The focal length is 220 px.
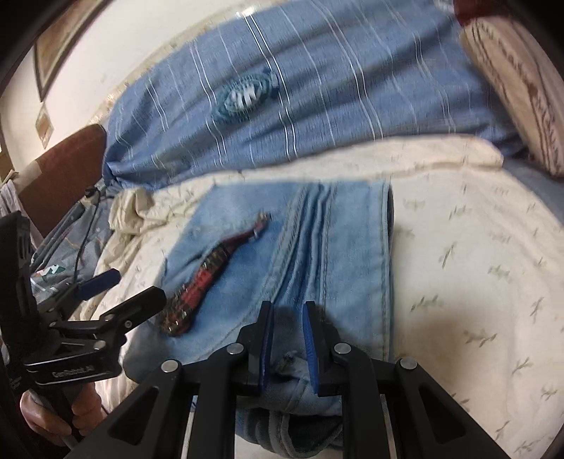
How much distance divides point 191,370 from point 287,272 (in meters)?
0.081

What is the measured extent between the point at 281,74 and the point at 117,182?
1.864ft

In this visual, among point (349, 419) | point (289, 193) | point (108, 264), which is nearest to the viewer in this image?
point (349, 419)

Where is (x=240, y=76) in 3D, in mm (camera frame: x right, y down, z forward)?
(-100, -373, 352)

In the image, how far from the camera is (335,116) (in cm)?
33.4

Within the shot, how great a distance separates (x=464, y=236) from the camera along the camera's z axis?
14.2cm

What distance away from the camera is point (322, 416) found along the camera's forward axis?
0.088 meters

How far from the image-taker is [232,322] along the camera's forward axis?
4.82 inches

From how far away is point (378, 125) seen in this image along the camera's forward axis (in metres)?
0.301

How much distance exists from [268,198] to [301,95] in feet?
0.940

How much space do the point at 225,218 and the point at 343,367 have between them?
16.5cm

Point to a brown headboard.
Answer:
(67, 169)

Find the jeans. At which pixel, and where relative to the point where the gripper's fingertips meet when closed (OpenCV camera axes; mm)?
(317, 247), offset (18, -37, 6)

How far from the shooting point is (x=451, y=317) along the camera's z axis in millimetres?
111

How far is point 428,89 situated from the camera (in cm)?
25.1

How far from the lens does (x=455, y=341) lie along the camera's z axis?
0.100m

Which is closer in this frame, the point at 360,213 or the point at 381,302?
the point at 381,302

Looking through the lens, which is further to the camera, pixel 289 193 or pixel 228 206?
pixel 228 206

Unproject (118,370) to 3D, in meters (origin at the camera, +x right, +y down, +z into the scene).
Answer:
(-0.088, 0.064, 0.074)
